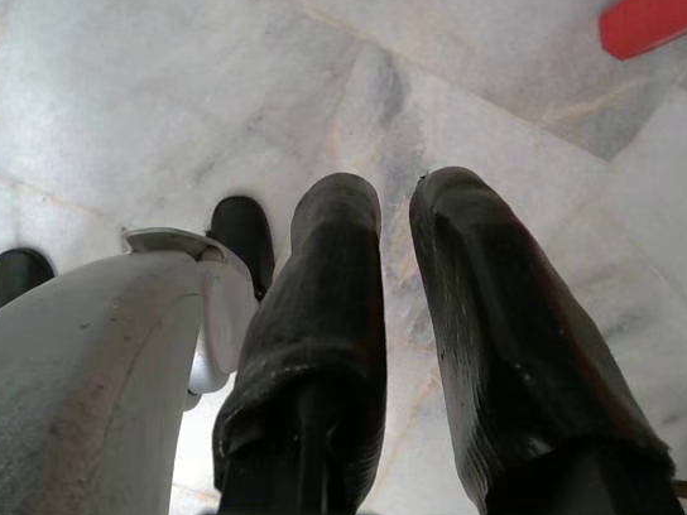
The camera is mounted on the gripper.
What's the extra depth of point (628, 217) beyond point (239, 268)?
317 mm
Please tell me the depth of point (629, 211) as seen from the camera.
726 mm
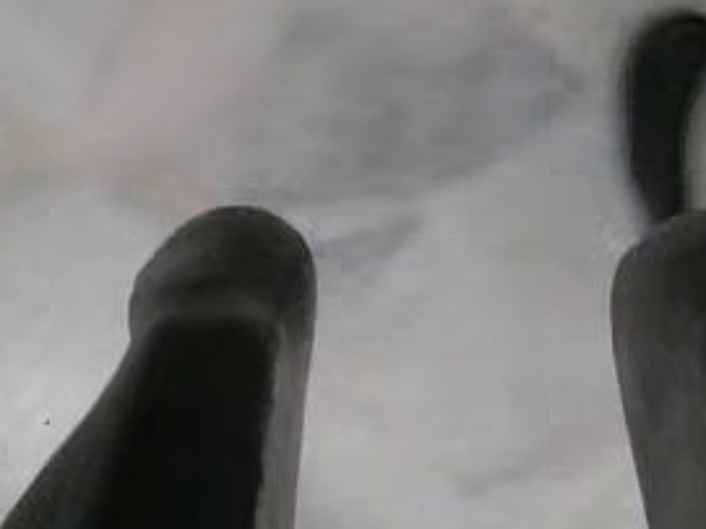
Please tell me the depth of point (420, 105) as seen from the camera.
605 mm
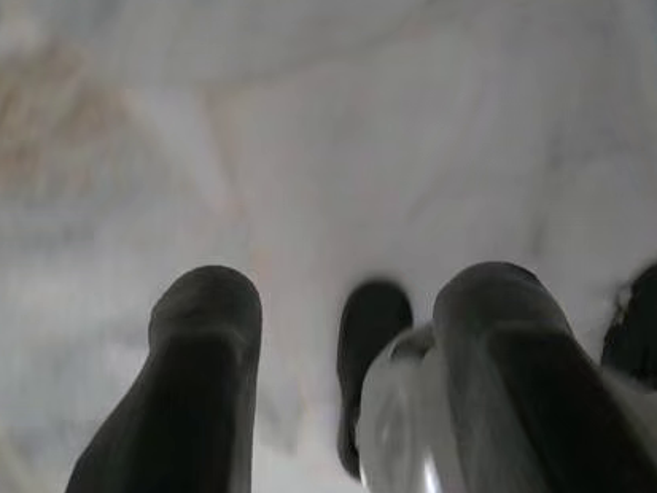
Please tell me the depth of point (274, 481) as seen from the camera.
616 mm
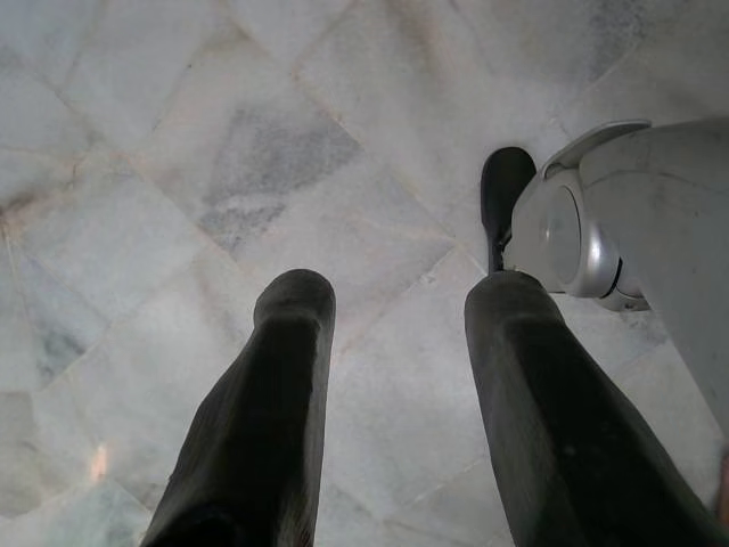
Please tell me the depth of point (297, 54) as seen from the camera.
579 mm
